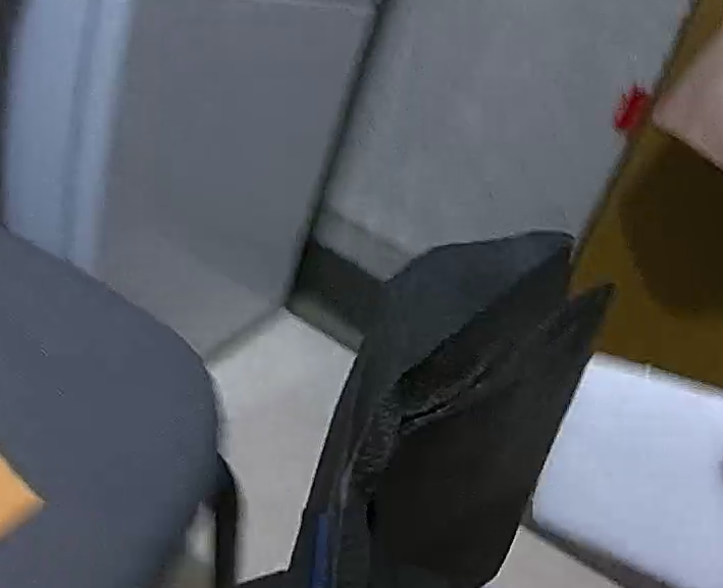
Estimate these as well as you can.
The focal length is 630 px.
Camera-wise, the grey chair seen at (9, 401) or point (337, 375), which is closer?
The closer one is the grey chair seen at (9, 401).
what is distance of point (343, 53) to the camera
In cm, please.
Estimated at 89.6 centimetres.
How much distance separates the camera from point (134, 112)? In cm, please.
Looks like 58.8 centimetres.
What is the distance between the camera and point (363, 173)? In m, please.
Its depth is about 1.115 metres.
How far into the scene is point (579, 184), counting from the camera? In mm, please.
955 millimetres, roughly.
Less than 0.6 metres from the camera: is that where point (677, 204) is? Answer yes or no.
No.
